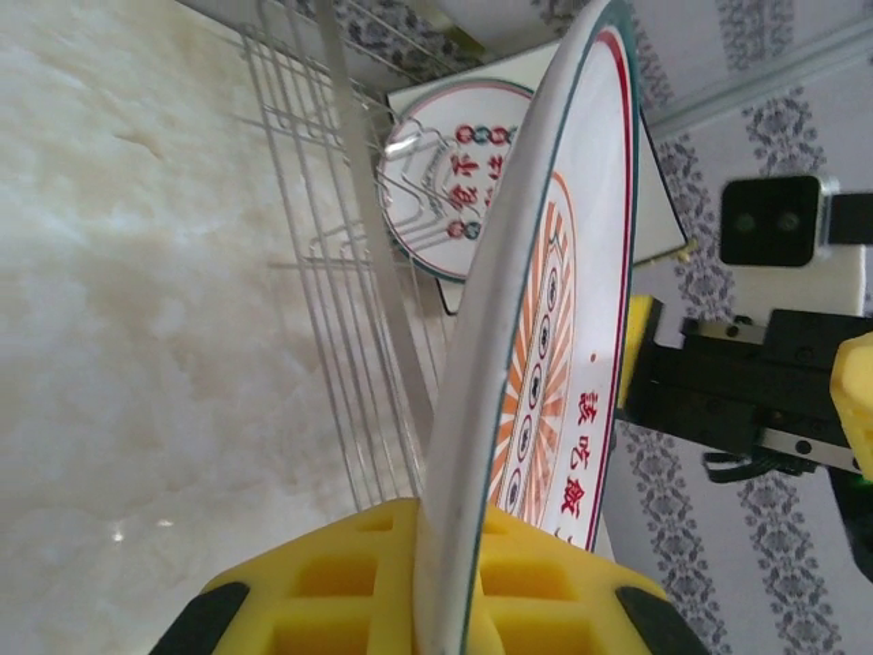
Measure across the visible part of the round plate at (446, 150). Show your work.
Real span ≈ 16.9 cm
Edge pixels: (409, 257), (473, 80)
Span in the image = √((473 − 409)² + (257 − 80)²) = 188 px
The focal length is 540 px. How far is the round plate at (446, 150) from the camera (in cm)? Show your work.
Depth = focal length × real span ÷ span in the image = 540 × 16.9 ÷ 188 = 48.5 cm
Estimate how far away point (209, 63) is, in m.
0.37
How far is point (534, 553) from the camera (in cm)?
7.2
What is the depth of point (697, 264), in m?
0.74
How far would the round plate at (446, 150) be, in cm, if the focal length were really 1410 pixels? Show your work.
Depth = focal length × real span ÷ span in the image = 1410 × 16.9 ÷ 188 = 126.7 cm
